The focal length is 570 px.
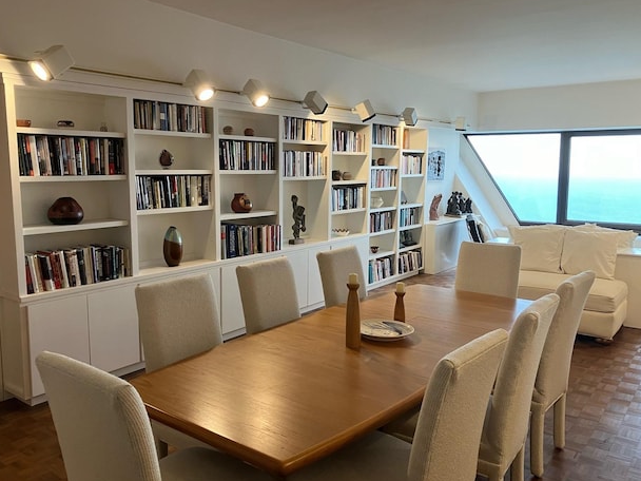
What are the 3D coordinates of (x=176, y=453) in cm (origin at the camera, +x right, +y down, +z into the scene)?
(-53, 78, 207)

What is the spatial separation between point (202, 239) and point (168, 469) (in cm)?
281

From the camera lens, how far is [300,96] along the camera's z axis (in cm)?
521

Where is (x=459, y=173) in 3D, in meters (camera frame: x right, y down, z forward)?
(2.09, -1.01, 8.56)

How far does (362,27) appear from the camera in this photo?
4484 millimetres

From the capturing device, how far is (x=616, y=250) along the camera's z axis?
5.14 metres

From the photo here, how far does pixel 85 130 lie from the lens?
3.79 m

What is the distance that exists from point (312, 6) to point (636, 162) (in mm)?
5860

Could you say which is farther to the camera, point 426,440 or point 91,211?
point 91,211

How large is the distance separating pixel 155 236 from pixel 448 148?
5.06 meters

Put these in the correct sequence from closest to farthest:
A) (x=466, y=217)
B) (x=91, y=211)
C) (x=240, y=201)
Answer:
(x=91, y=211) < (x=240, y=201) < (x=466, y=217)

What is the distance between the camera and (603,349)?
464cm

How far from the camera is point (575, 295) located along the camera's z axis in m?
2.58

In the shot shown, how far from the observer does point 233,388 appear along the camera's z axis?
2024 mm

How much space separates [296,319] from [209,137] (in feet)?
6.12

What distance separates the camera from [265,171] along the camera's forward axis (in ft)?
16.0

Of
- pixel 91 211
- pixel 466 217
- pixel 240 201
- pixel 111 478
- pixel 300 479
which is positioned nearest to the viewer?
pixel 111 478

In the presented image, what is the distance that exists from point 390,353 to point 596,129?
6519 mm

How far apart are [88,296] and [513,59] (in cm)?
463

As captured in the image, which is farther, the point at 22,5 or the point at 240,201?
the point at 240,201

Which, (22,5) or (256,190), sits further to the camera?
(256,190)

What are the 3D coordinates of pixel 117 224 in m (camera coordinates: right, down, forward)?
(-1.36, -0.11, 3.80)

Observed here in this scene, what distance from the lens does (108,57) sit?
12.1 ft
